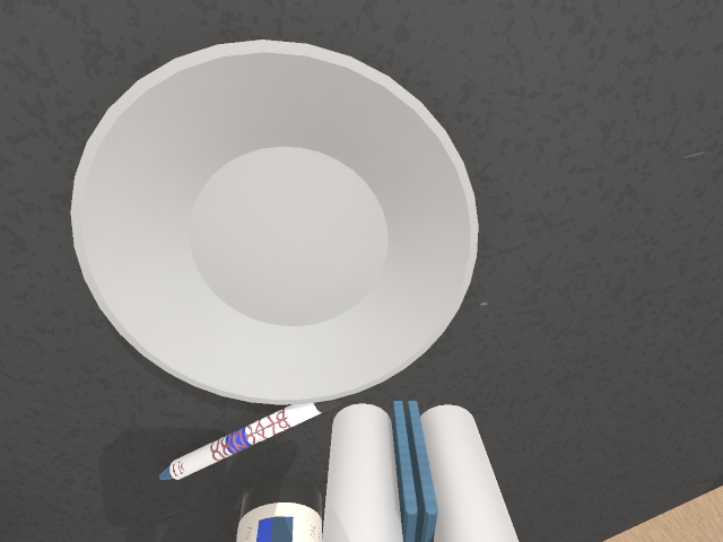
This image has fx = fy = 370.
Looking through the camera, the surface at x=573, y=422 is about 23.2 cm away.
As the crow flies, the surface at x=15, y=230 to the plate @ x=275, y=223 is 9.7 cm.
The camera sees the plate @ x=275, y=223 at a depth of 14.6 cm.
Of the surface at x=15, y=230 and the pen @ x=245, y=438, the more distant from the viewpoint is the pen @ x=245, y=438.
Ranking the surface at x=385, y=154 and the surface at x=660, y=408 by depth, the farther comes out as the surface at x=660, y=408.
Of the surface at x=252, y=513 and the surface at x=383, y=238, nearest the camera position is the surface at x=383, y=238.
